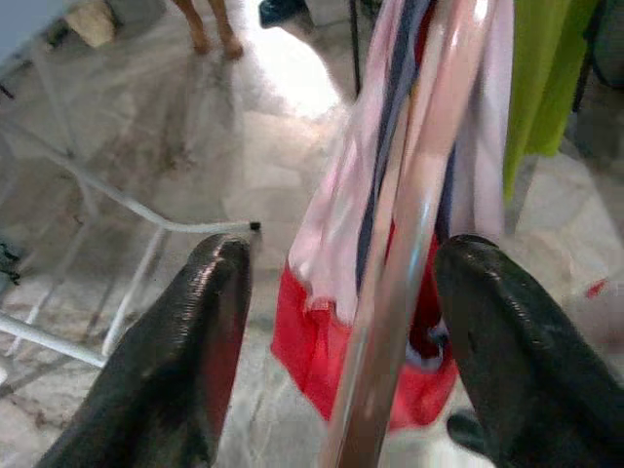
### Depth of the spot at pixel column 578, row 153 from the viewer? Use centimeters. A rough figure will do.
The range from the camera to the spot at pixel column 578, row 153 is 97 cm.

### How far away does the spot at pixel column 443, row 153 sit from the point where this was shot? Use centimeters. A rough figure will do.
The range from the camera to the spot at pixel column 443, row 153 is 11 cm.

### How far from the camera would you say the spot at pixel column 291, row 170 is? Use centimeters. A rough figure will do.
The distance between the lens and the spot at pixel column 291, row 170 is 113 cm.

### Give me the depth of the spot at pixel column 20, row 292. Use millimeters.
The range from the camera to the spot at pixel column 20, row 292 is 1034 mm.

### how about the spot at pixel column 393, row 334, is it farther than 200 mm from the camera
no

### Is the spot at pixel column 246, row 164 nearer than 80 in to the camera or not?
yes

